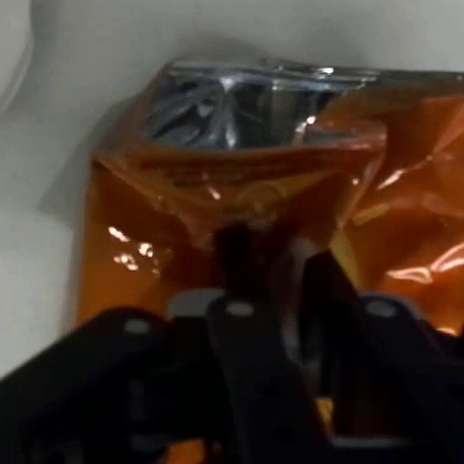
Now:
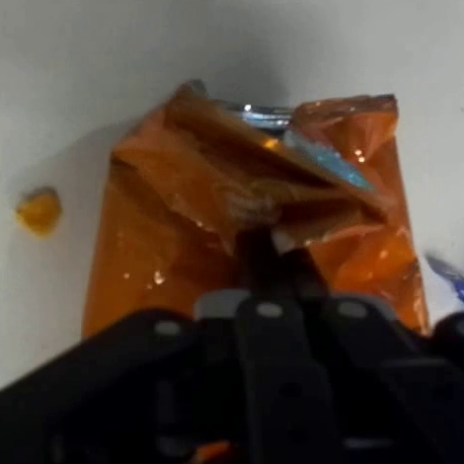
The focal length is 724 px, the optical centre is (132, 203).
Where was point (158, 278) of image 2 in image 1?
out of view
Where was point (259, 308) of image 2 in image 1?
on the gripper
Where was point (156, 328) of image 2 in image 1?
on the gripper
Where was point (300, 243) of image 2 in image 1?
moved
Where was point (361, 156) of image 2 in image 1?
moved
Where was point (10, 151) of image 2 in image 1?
hidden
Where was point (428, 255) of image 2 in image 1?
out of view
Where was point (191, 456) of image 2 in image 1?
on the gripper
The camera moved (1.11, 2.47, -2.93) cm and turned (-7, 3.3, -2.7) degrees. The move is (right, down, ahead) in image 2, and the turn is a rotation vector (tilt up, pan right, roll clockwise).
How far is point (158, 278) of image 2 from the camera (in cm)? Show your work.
In image 1: out of view, so can't triangulate
Depth by eye ≈ 16.5 cm
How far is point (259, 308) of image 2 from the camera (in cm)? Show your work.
In image 1: it moves with the camera, so can't triangulate
Depth by eye ≈ 12.8 cm
